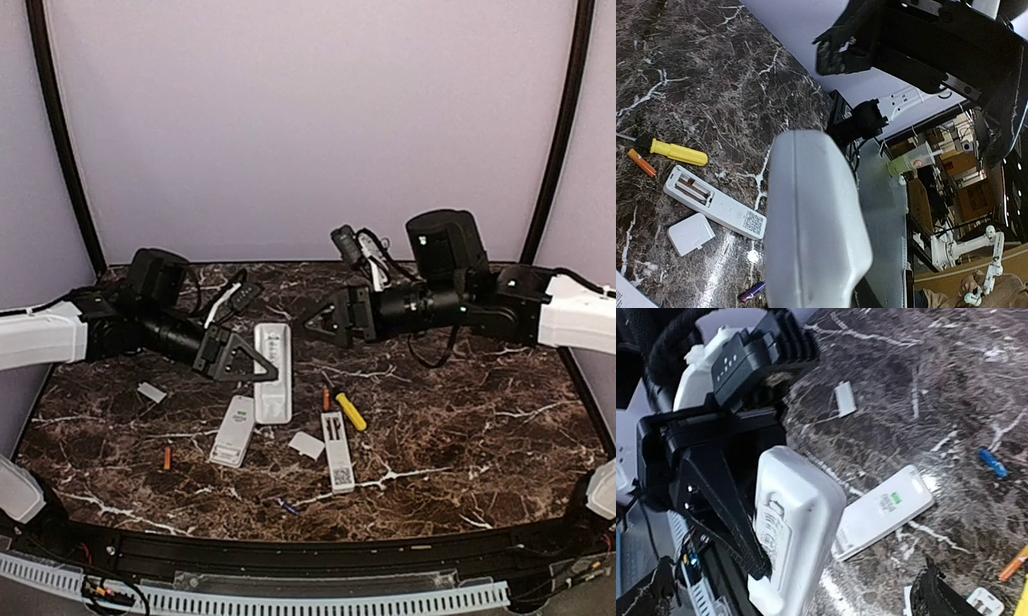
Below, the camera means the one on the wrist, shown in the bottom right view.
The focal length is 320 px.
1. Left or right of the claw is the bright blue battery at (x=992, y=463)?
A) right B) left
A
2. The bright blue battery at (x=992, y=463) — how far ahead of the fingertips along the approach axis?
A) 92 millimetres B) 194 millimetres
B
